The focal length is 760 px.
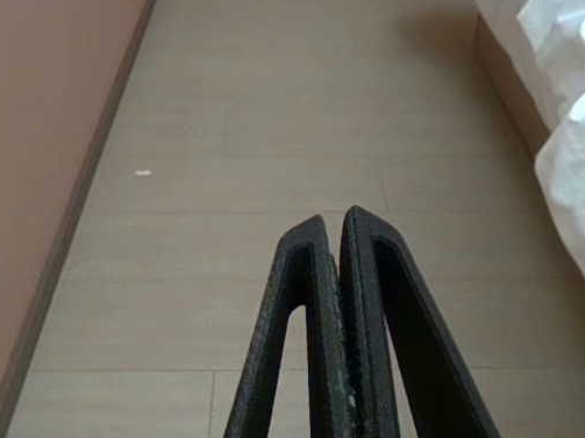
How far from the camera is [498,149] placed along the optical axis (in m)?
1.46

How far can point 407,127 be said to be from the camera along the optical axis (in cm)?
151.2

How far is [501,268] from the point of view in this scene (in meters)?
1.21

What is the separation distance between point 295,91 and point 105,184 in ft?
1.54

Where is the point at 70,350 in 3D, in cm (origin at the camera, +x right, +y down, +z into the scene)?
(-32.4, 19.2, 108.1)

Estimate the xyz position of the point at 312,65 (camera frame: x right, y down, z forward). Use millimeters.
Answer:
(43, -335, 1692)

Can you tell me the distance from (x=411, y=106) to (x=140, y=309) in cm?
73.6

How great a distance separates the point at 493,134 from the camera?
4.908ft

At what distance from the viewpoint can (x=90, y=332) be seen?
1104 mm

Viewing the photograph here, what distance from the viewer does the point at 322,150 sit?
4.762ft

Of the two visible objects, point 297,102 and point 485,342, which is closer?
point 485,342

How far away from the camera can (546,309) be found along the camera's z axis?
1.14 metres

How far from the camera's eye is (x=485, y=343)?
1.09 metres

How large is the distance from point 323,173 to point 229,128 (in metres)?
0.23

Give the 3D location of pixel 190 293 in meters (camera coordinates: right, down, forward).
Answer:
(-0.159, 0.117, 1.166)

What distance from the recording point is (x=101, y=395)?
3.338 ft

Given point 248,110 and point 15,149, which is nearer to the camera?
point 15,149

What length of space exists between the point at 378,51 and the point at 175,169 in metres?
0.61

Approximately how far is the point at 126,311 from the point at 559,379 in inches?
25.00

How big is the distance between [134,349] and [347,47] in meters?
0.96

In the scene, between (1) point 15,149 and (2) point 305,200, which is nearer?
(1) point 15,149
